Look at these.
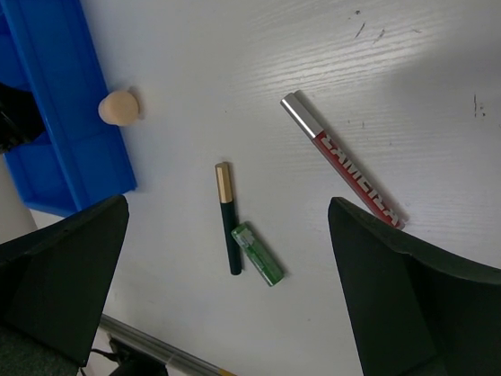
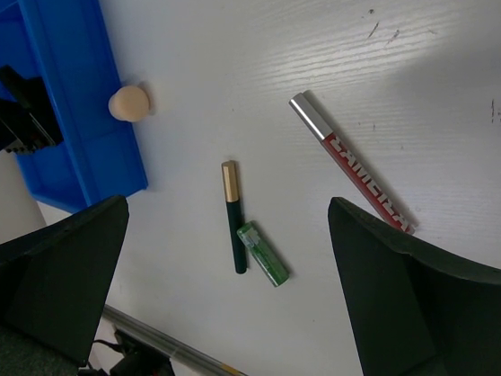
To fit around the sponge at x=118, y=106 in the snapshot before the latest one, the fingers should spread 5.0 cm.
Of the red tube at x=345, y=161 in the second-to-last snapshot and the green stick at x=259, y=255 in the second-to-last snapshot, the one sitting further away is the green stick.
